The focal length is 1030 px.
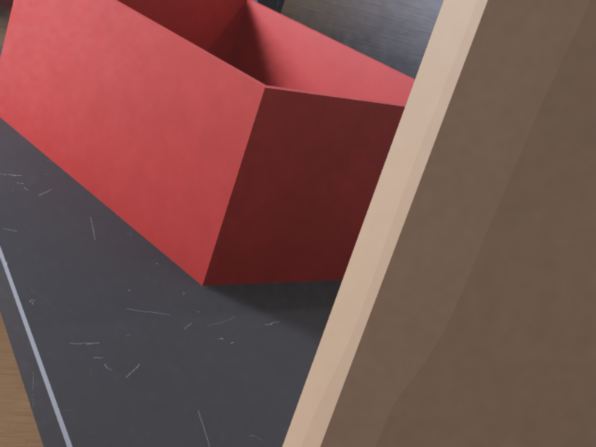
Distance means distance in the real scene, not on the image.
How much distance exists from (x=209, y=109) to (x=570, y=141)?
1.785 ft

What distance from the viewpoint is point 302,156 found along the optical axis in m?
0.84

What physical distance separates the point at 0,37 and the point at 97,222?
709mm

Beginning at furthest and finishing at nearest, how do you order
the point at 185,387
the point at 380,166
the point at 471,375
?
the point at 380,166
the point at 185,387
the point at 471,375

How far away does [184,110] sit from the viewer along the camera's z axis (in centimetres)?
85.1

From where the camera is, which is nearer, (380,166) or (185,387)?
(185,387)

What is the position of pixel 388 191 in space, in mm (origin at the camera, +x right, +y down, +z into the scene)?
(27, -10, 307)

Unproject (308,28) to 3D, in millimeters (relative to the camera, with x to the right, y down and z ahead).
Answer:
(12, -220, 1165)

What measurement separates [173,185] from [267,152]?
9.6cm

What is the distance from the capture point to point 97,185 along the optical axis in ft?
3.09

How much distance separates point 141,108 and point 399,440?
1.998 ft

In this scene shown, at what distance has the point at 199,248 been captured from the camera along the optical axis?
836 mm

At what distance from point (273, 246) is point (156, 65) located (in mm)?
184

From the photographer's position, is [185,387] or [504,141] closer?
[504,141]

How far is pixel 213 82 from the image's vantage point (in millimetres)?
825

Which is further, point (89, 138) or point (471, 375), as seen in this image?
point (89, 138)

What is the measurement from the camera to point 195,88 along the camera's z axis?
0.84m

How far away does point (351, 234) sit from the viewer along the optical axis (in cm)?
92.6

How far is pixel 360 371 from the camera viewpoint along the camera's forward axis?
315mm

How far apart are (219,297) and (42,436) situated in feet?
0.77

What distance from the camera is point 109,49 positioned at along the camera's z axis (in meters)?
0.93

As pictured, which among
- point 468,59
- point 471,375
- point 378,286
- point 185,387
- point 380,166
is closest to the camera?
point 468,59

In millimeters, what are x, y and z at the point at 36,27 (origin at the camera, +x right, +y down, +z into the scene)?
(-260, -194, 1024)
